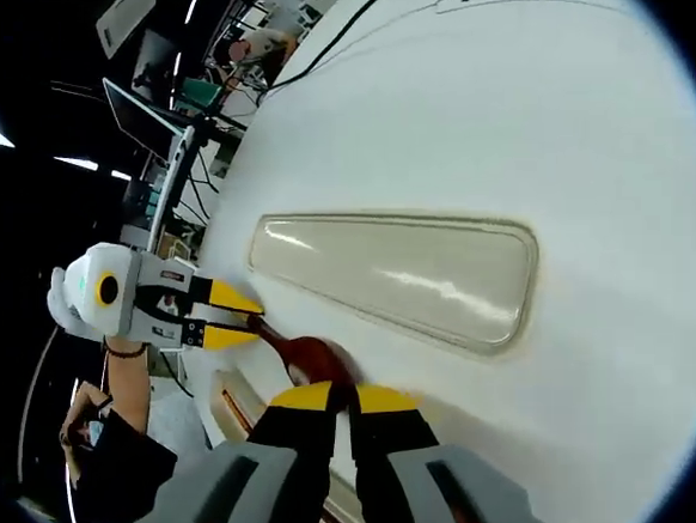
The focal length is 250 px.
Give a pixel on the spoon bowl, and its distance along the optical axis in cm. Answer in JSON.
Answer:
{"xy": [316, 357], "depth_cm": 13.3}

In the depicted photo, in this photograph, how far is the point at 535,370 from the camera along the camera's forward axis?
66mm

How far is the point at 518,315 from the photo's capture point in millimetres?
77

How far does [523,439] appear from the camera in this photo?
5.9 cm

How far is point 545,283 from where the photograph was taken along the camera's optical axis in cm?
7.2

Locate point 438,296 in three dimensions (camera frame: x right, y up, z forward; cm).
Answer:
(3.9, -1.5, 10.4)

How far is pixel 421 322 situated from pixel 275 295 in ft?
0.420

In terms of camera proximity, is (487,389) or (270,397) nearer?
(487,389)

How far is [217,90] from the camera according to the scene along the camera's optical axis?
1.167m

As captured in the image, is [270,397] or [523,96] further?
[270,397]

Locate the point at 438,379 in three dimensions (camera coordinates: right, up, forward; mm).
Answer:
(38, -49, 92)

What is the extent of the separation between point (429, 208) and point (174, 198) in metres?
0.509

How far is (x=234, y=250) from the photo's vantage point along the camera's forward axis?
293 millimetres

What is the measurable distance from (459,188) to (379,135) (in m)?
0.078

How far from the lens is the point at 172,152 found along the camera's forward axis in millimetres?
466

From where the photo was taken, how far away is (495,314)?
0.275 feet

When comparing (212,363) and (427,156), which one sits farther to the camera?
(212,363)

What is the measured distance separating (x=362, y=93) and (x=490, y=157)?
0.145 m
